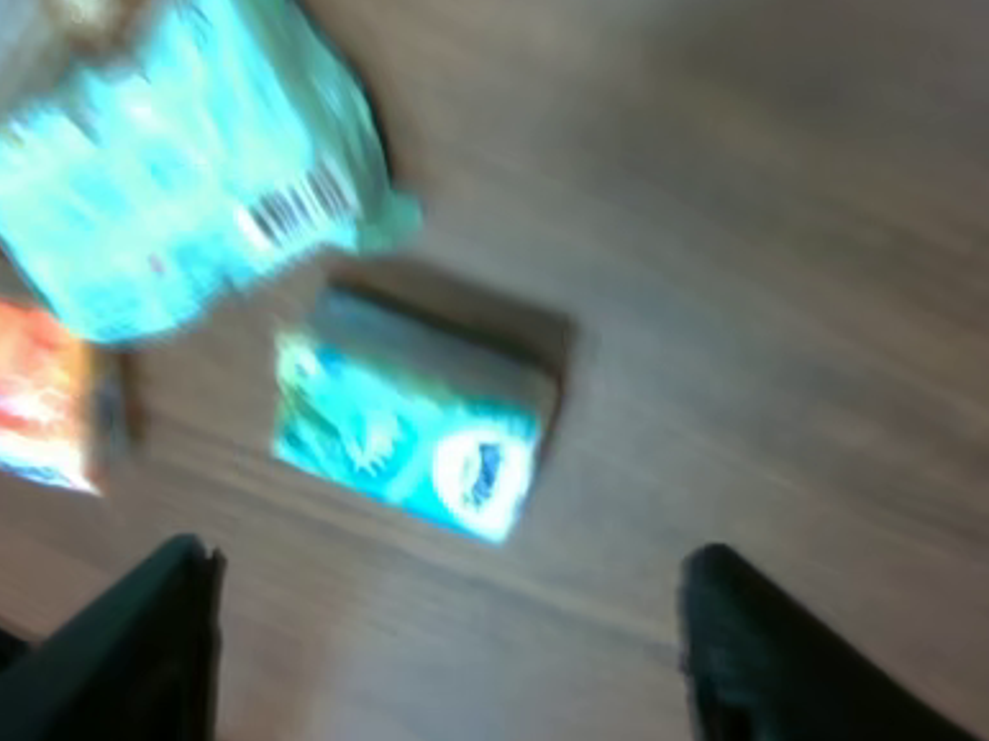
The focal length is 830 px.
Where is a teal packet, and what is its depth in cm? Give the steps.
Position in the image: (413, 408)
Endpoints: (277, 362), (534, 463)
Apparent size = sqrt((534 - 277)^2 + (463 - 362)^2) = 276 px
Actual size: about 7.4 cm
Depth = focal length * actual size / apparent size = 830 * 7.4 / 276 = 22.3 cm
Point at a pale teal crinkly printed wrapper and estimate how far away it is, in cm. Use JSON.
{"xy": [190, 167], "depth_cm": 21.2}
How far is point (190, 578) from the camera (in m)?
0.08
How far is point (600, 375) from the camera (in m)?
0.23
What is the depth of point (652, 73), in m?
0.19
